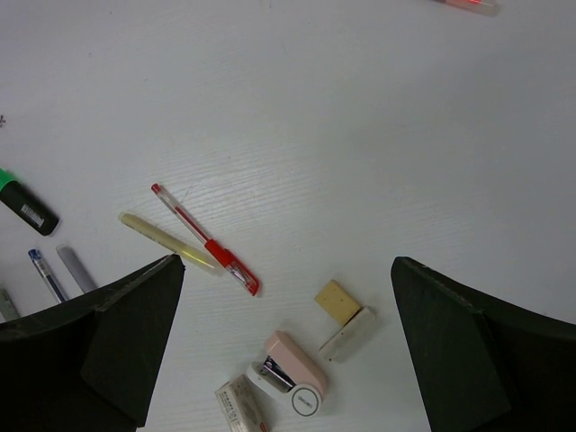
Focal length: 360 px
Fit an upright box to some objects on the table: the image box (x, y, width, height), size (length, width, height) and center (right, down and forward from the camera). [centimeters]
1. white eraser: [320, 307, 56, 54]; [5.1, 2.0, 1.8]; [5.0, 9.6, 28.1] cm
2. pink stapler: [247, 331, 81, 86]; [6.0, 4.3, 2.6]; [0.5, 12.6, 28.5] cm

